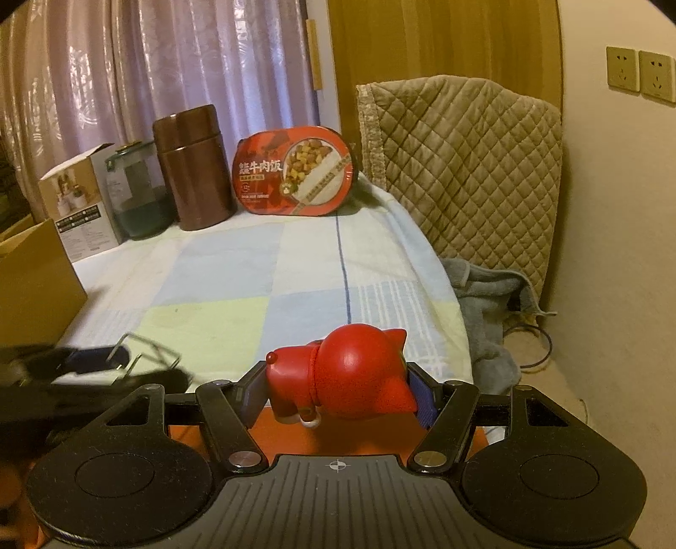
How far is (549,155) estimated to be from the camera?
0.474m

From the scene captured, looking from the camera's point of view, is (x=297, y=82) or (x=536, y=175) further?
(x=297, y=82)

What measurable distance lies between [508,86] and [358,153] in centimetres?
35.1

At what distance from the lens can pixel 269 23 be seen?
37.13 inches

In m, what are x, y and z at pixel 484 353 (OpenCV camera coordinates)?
(0.279, 0.116, 0.546)

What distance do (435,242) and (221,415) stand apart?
1.781ft

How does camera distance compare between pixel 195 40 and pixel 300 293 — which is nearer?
pixel 300 293

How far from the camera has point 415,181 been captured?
502 mm

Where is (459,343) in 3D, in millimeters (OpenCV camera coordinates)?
(106, 44, 255)

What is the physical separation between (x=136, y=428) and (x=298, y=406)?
0.070 m

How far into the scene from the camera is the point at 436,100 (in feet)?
1.451

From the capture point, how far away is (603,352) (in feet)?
1.617

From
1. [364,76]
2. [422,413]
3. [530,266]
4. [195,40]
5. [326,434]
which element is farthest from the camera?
[195,40]

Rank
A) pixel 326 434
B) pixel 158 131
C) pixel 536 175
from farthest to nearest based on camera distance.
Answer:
pixel 536 175 > pixel 158 131 > pixel 326 434

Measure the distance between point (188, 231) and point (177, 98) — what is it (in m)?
1.069

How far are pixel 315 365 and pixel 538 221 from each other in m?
0.620

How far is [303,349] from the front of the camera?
130mm

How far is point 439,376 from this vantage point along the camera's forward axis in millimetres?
211

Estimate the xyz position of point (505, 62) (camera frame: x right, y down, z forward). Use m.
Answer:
(0.333, -0.451, 0.432)

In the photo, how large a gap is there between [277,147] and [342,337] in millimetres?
394

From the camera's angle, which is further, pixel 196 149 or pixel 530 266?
pixel 530 266

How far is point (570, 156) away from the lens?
51.0cm

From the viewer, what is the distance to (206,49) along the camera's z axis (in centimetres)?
95.1
